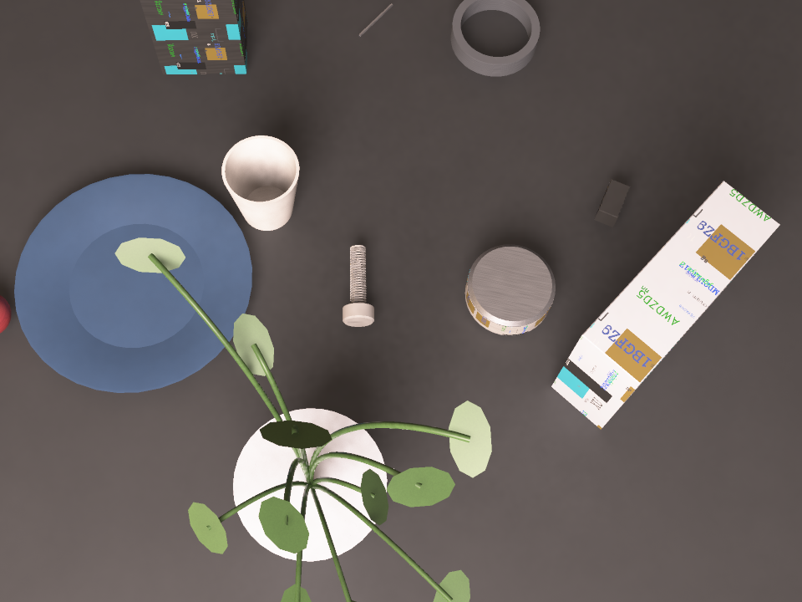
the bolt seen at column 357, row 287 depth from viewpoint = 104.7 centimetres
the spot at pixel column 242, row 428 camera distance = 101.7 centimetres
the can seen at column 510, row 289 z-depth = 103.8 centimetres
